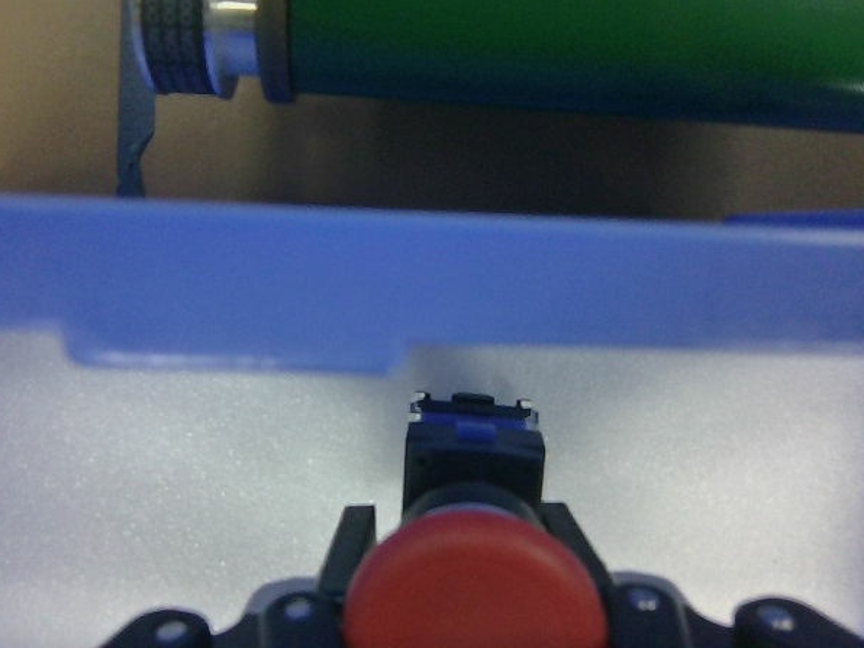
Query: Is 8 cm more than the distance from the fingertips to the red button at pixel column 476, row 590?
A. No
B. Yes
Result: B.
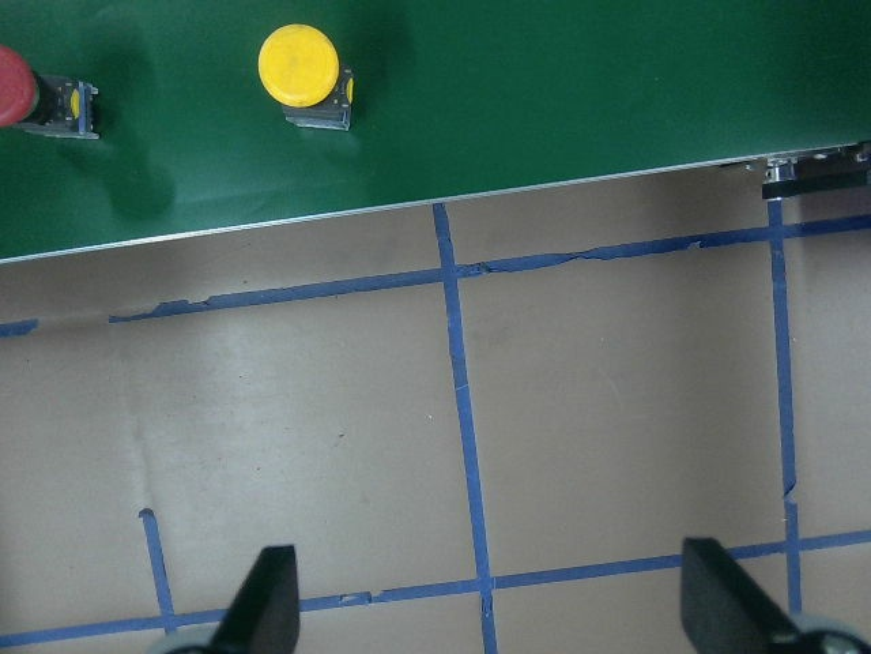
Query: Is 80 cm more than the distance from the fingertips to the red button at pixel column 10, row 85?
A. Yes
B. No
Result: A.
